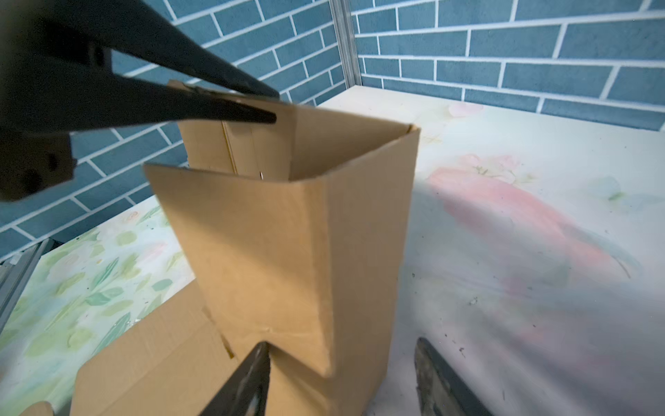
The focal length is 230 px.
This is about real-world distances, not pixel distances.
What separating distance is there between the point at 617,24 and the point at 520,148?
5.89 inches

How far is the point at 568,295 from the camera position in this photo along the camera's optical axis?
168 millimetres

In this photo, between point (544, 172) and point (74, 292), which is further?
point (74, 292)

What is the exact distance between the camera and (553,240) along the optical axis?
0.20 meters

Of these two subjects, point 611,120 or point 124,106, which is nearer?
point 124,106

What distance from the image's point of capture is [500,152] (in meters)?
0.29

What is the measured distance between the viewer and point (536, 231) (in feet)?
0.68

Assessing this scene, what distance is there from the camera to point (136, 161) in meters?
0.47

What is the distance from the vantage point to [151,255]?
0.33 metres

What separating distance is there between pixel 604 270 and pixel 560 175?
0.363 ft

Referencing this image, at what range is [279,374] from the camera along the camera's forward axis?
10.7 centimetres

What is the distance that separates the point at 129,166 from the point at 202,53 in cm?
54.7

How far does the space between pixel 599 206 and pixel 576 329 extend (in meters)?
0.12

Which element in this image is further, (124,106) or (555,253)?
(555,253)

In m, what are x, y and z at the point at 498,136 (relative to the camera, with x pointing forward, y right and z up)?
(0.314, 0.215, 0.102)

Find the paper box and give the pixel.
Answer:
[306,252]

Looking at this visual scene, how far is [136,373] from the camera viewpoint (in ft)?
0.66

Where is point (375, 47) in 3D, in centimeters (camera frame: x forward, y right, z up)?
(54.5, 8.8, 37.1)
